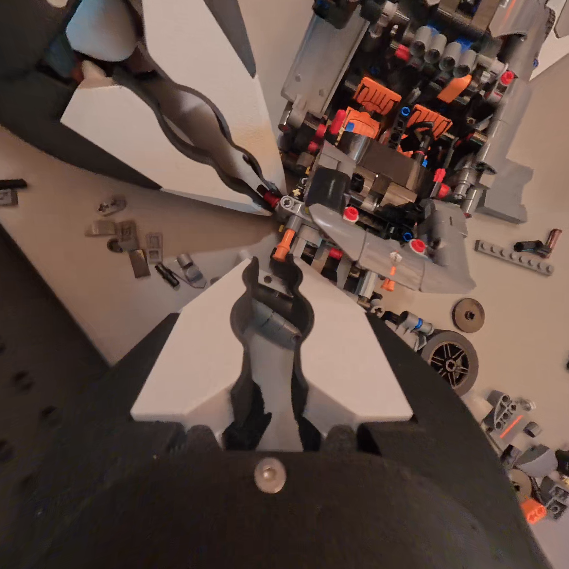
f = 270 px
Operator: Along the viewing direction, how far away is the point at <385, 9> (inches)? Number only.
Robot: 5.2
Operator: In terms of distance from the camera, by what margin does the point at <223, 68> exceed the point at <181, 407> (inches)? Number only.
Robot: 1.6
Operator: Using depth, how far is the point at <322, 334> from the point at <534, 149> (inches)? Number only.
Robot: 9.9
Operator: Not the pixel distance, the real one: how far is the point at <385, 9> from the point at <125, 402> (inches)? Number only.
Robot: 7.5
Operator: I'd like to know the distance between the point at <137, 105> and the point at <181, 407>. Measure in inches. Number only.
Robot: 4.3
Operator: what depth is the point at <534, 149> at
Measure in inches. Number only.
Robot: 8.6
